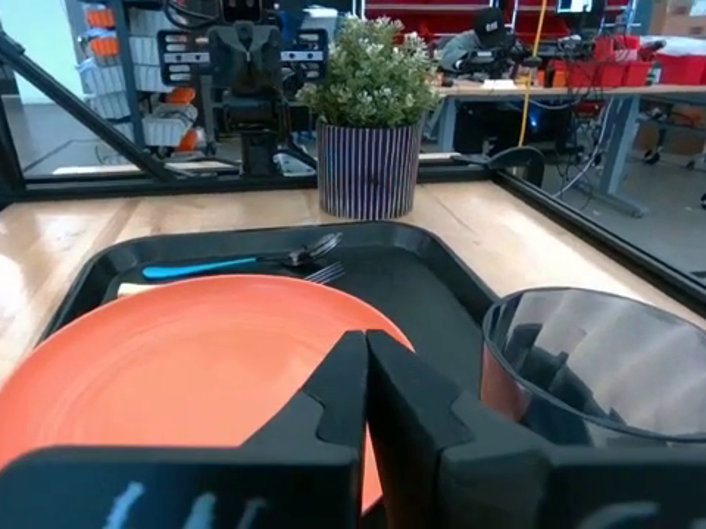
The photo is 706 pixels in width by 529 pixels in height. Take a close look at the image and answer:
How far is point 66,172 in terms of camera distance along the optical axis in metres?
0.693

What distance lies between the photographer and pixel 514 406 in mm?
160

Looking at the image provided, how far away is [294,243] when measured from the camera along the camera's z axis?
0.500 m

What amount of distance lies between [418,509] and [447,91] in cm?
255.0

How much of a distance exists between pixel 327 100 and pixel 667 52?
2.747m

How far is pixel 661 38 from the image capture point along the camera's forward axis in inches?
102.32

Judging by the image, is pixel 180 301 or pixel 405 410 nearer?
pixel 405 410

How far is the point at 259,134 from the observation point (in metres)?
0.672

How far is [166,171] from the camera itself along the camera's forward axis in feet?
2.181

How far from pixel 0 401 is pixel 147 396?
0.080m

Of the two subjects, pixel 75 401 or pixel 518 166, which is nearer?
pixel 75 401

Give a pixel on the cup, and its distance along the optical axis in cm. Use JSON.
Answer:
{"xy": [621, 384], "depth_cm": 20.8}

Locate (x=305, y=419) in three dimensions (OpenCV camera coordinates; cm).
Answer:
(-0.7, 2.1, 6.4)

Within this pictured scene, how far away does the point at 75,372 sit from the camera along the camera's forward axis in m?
0.294

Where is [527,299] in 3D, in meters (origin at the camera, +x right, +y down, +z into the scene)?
(0.074, 0.015, 0.209)

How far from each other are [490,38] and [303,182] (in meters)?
2.363

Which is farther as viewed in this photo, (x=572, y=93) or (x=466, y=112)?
(x=466, y=112)

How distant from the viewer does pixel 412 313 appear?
1.323 feet
